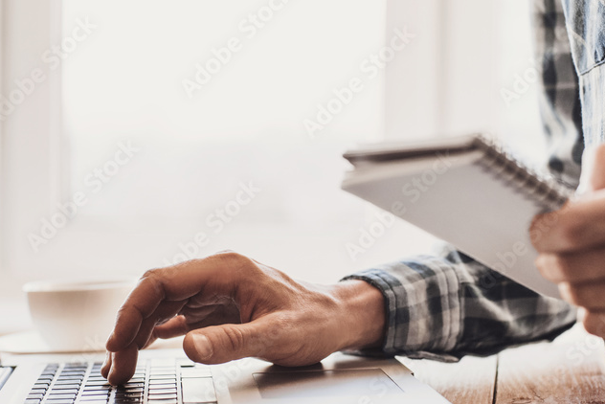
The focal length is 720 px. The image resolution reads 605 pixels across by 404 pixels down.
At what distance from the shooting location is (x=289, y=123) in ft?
4.73

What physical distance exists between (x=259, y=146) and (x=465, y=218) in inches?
40.0

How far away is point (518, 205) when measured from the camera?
0.43 metres

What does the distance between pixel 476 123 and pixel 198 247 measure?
0.60 metres

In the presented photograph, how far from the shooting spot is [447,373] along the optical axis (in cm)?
73

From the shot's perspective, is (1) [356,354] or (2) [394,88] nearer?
(1) [356,354]

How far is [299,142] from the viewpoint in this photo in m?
1.44

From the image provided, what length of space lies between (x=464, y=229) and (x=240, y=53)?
41.3 inches

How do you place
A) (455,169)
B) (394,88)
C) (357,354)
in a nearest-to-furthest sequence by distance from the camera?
(455,169)
(357,354)
(394,88)

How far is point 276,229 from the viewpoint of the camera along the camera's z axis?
145 cm

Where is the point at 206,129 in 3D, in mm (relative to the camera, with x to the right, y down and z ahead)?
(-197, -147, 1470)

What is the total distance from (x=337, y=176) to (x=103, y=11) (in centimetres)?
60

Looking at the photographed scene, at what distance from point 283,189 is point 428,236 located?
309mm

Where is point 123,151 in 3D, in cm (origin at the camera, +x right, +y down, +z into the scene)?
(-38, -10, 150)

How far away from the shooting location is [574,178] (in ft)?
2.87

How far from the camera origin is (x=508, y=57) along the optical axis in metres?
1.37

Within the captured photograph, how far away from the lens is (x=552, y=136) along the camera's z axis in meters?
0.94

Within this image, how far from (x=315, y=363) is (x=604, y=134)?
38 cm

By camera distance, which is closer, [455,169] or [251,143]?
[455,169]

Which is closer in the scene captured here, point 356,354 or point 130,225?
point 356,354

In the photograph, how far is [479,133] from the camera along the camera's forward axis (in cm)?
38

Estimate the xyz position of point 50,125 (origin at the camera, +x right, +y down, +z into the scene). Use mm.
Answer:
(-531, -160, 1509)

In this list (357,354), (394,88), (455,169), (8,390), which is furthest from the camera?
(394,88)
